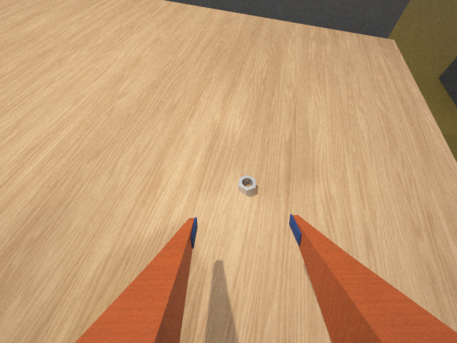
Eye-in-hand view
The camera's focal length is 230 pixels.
- In which direction and by how much should the end effector translate sideways to align with the nut (inches)?
= right by 0.4
- Are my fingertips within 5 in of point x=409, y=134? Reply YES or NO.
= NO.
- fingertips to point x=208, y=40, full move in tool frame pls
Measure in inches.
= left by 1.6, up by 6.0, forward by 13.4
